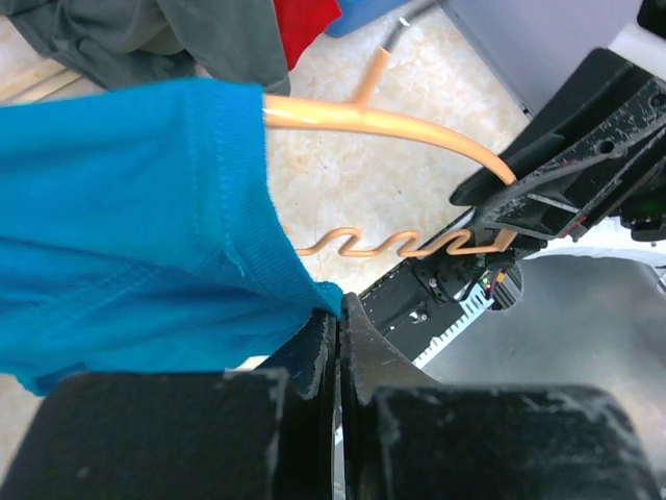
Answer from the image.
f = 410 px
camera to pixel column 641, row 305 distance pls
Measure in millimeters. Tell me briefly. Along the camera's viewing axis, pixel column 641, row 305 is 673 mm out.
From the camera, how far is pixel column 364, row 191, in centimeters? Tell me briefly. From where the picture was taken, pixel column 364, row 191 is about 61 cm away.
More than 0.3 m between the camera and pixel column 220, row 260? no
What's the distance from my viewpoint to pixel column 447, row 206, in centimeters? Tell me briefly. From the viewpoint of this photo, pixel column 447, row 206 is 64 cm away.
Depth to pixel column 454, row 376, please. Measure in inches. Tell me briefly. Pixel column 454, row 376 is at a depth of 23 in.
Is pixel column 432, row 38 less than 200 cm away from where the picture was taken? yes
